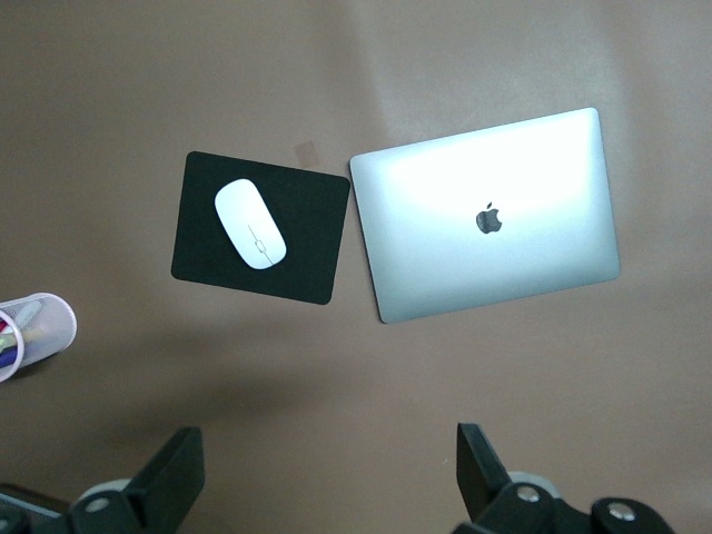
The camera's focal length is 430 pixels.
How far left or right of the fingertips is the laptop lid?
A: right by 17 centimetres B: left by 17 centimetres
A
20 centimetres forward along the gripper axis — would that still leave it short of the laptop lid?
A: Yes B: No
A
